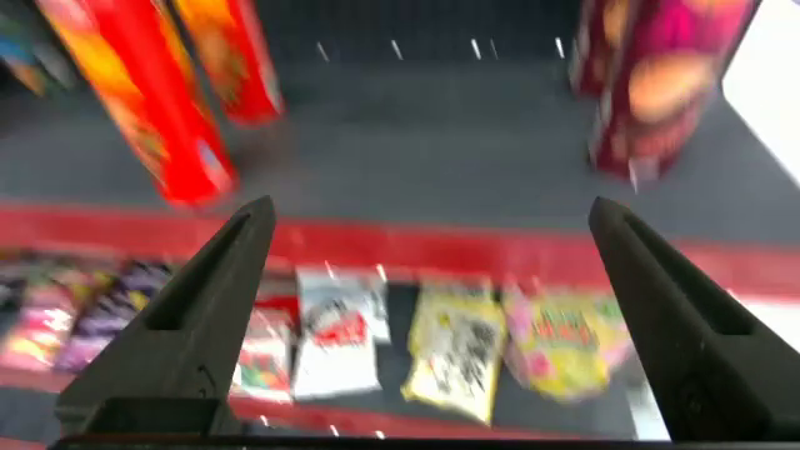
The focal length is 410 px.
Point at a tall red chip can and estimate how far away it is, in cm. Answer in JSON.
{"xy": [220, 20], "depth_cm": 37.8}
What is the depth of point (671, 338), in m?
0.086
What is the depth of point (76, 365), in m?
0.743
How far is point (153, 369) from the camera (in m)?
0.069
